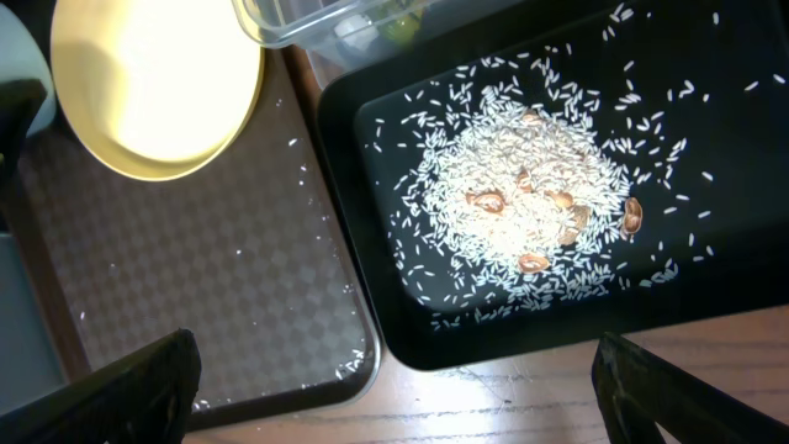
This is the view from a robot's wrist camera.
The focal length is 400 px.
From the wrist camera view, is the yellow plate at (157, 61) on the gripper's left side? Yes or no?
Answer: yes
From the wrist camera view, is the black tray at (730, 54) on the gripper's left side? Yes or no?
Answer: no
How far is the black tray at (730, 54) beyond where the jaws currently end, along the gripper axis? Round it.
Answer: It's 17 cm.
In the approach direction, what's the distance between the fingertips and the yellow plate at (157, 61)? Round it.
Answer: About 26 cm along the axis.
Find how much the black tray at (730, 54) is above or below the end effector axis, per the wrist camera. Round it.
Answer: Estimate: 6 cm up.
